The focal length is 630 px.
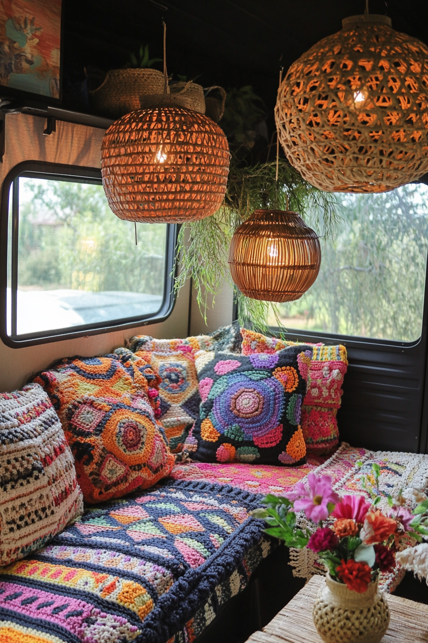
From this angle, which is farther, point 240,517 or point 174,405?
point 174,405

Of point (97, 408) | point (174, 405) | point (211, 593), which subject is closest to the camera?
point (211, 593)

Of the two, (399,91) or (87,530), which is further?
(87,530)

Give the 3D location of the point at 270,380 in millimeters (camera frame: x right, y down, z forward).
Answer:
(261, 272, 2896)

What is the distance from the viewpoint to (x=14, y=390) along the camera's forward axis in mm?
2445

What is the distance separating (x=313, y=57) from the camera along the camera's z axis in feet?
4.29

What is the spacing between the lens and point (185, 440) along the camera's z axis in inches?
114

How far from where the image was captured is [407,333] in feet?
10.1

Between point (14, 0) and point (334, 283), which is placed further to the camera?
point (334, 283)

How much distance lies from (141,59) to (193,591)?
6.93 feet

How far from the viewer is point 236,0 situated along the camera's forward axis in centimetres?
264

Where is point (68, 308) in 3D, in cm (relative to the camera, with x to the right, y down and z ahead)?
(-66, -6, 283)

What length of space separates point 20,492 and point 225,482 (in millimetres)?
925

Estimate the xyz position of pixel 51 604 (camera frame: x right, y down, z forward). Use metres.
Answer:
(-0.45, 0.78, 1.74)

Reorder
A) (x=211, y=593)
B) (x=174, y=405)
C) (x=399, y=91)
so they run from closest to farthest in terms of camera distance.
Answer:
(x=399, y=91) → (x=211, y=593) → (x=174, y=405)

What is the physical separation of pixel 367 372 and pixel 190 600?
1589 mm

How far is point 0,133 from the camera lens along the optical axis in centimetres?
222

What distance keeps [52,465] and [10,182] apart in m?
1.06

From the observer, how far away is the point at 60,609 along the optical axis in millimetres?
1717

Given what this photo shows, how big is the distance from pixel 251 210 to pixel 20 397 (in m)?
1.37

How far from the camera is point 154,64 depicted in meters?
3.05

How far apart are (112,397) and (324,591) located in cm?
129

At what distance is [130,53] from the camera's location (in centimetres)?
280
